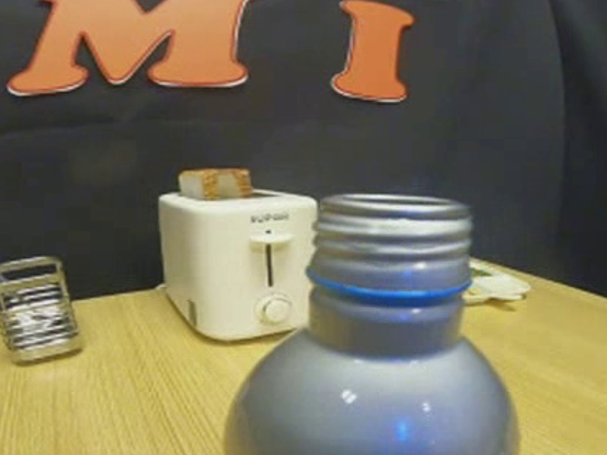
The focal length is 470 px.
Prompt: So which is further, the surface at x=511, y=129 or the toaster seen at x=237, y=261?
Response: the surface at x=511, y=129

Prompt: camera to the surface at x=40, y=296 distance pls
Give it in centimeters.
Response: 39.1 cm

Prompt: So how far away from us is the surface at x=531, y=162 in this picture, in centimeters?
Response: 88.4 cm

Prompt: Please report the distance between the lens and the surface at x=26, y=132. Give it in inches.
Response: 21.7 in

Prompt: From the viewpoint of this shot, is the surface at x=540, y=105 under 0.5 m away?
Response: no

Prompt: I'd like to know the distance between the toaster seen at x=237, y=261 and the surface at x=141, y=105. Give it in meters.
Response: 0.346 m

